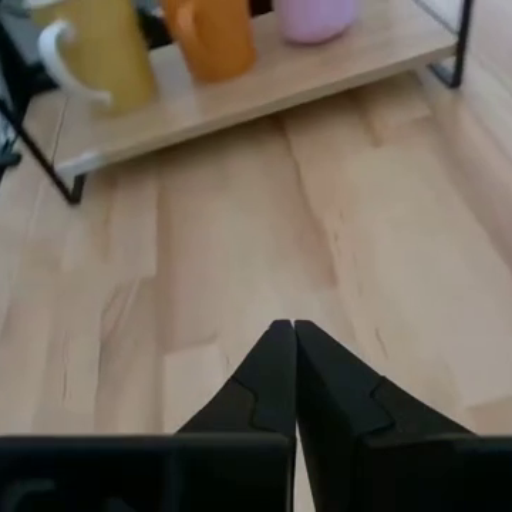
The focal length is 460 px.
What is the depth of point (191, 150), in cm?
48.7
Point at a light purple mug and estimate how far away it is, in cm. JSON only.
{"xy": [313, 20], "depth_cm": 44.6}
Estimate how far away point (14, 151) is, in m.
0.566
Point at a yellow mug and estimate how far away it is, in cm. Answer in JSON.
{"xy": [93, 49], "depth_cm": 41.9}
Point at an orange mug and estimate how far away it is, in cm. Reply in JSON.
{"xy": [209, 27], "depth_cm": 42.1}
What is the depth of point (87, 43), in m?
0.414
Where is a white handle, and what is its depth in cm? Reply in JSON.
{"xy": [61, 29], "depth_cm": 39.4}
